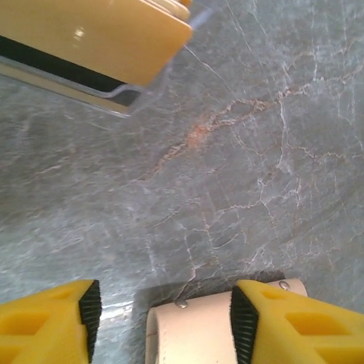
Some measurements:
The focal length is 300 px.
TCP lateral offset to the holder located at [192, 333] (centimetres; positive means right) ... +1.4
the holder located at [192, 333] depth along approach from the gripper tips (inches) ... 1.3
